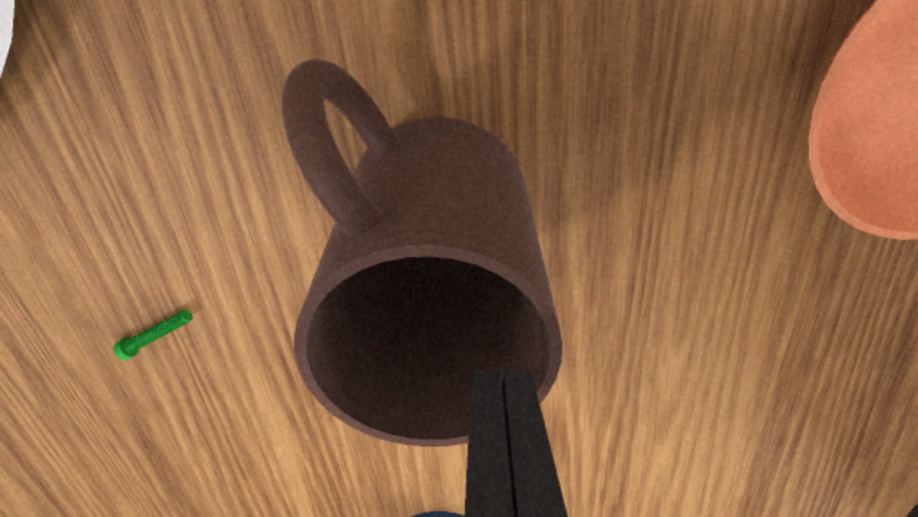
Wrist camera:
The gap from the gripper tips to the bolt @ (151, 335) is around 173 mm.
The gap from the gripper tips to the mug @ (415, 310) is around 71 mm.
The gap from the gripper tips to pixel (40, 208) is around 193 mm.
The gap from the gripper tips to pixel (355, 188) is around 60 mm.
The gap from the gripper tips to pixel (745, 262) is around 142 mm.
